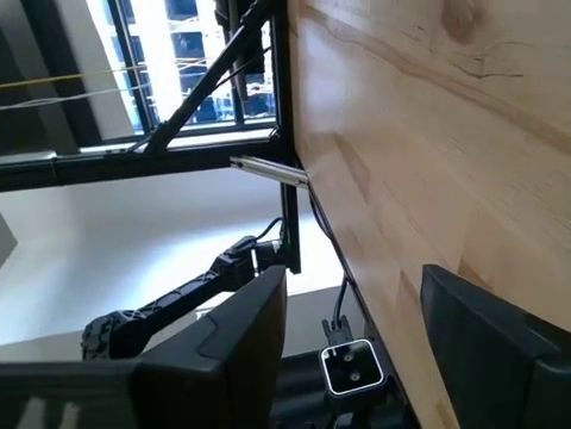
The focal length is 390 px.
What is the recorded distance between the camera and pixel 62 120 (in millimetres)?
3205

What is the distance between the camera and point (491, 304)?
76mm

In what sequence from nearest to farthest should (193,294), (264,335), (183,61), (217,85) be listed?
(264,335)
(217,85)
(193,294)
(183,61)

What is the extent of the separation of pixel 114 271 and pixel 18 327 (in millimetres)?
757

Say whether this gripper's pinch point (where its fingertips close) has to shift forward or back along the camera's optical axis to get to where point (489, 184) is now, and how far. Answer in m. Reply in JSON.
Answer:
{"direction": "forward", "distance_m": 0.043}

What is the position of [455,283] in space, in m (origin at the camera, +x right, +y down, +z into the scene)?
(0.040, 0.016, 0.088)

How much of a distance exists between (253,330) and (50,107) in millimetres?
3651

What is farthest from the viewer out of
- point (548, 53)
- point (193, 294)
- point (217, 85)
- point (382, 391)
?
point (193, 294)

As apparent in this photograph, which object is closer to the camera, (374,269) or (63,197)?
(374,269)

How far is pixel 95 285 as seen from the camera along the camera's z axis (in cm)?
321.8

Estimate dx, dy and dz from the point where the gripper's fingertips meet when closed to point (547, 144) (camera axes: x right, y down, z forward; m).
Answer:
(0.065, -0.042, 0.011)

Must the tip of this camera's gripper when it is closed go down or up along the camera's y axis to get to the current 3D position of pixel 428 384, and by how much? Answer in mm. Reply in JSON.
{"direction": "down", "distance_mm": 91}

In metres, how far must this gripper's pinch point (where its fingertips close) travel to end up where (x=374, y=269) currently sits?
0.21

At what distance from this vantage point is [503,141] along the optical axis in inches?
5.47

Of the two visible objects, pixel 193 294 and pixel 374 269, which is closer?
pixel 374 269

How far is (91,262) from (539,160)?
3.69 meters

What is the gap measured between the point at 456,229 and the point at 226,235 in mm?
3190

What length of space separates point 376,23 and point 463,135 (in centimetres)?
11.3

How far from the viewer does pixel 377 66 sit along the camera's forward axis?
0.24 m

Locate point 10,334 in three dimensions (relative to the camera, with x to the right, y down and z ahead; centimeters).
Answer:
(-203.8, 89.1, 303.0)

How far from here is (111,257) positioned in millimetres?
3373

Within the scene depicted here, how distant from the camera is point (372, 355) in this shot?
314 mm

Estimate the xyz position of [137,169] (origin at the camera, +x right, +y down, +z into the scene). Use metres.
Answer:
(-0.245, -0.074, 0.665)

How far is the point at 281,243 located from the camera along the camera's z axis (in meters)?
0.85

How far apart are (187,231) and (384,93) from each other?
3292 mm

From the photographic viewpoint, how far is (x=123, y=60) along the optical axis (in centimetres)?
307.4

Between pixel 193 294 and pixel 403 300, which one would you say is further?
pixel 193 294
